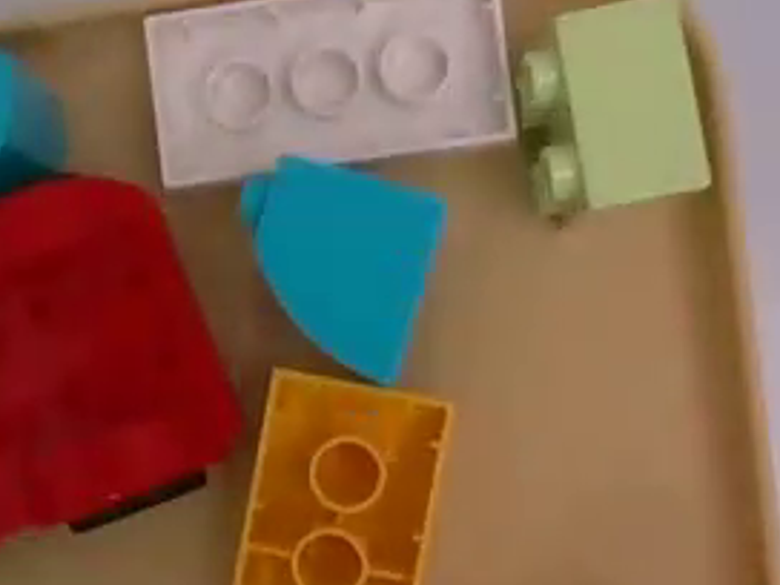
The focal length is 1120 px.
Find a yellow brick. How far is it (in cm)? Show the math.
Location: (331, 563)
Endpoints: (238, 544), (420, 581)
Size in the image = √((420 − 238)² + (581 − 544)²) = 186 px
Real size ≈ 3.3 cm
Distance = focal length × real size / size in the image = 1120 × 3.3 / 186 = 19.9 cm
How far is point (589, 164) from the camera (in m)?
0.183
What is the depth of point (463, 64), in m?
0.205
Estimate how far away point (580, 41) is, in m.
0.184
